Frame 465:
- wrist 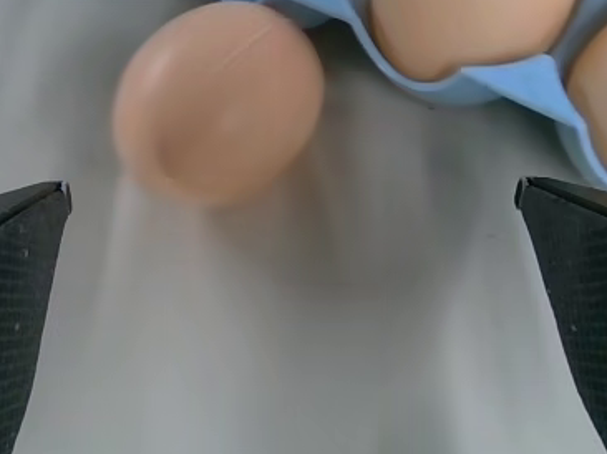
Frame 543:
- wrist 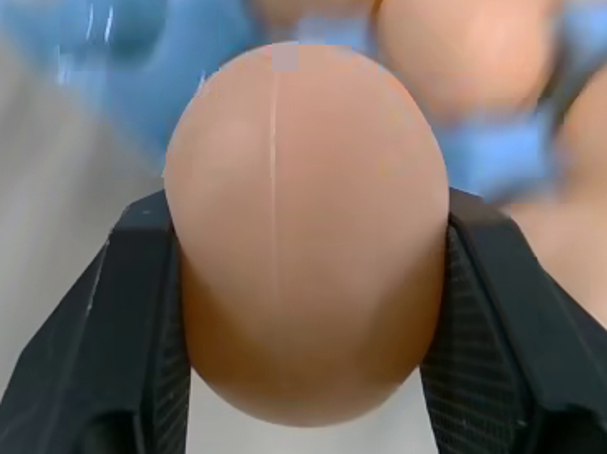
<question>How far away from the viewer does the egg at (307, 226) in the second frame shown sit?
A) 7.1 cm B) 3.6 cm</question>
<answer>A) 7.1 cm</answer>
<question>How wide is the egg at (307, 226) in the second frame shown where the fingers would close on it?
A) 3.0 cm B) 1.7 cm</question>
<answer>A) 3.0 cm</answer>
